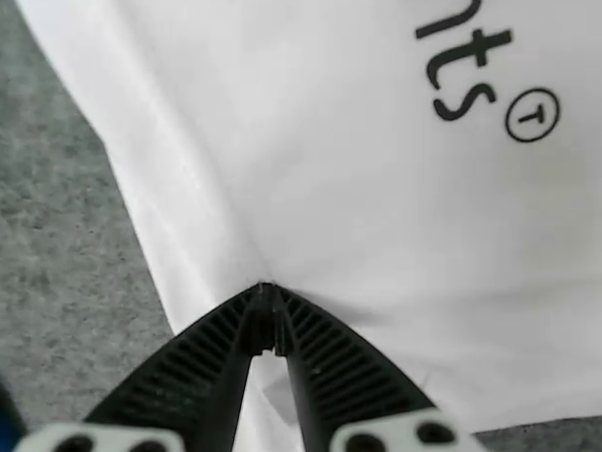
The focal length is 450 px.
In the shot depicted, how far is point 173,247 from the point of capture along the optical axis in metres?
0.121

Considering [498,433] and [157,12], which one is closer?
[157,12]

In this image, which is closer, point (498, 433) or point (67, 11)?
point (67, 11)

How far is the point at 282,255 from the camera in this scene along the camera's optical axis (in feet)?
0.411

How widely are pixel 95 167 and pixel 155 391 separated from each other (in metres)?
0.057

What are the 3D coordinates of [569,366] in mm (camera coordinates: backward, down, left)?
(-137, 42, -81)

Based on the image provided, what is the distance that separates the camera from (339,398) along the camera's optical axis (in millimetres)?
88

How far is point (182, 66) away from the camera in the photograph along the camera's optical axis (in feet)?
0.346

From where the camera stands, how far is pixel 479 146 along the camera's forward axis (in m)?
0.114

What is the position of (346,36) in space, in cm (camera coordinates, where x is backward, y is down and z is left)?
(-10.3, -4.3, -1.0)

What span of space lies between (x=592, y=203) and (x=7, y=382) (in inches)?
6.79

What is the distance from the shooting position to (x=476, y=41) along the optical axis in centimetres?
10.3

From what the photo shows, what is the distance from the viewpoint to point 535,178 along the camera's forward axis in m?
0.117

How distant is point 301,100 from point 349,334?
0.056m

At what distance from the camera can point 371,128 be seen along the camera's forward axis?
111 mm

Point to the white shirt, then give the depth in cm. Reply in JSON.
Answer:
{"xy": [381, 186], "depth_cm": 11.6}

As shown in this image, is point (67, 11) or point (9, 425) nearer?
point (67, 11)

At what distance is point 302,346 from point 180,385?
2.9 centimetres
